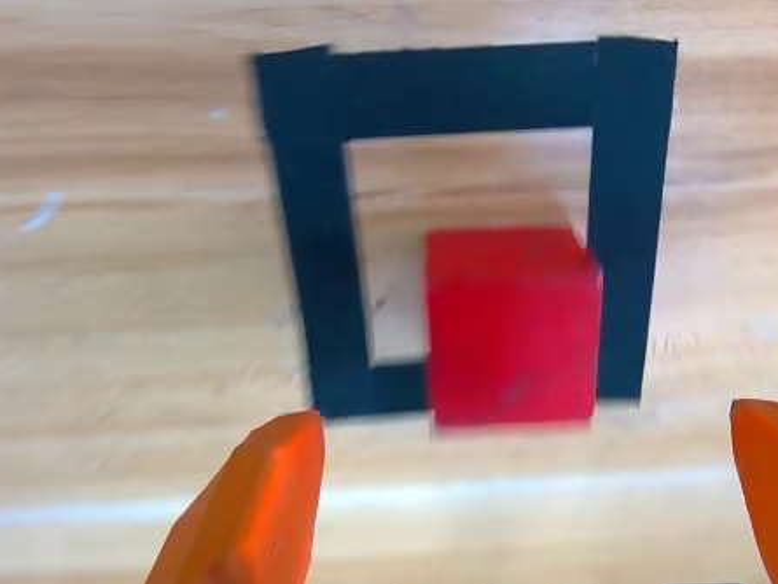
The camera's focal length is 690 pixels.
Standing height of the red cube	0.040 m
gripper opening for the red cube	0.039 m
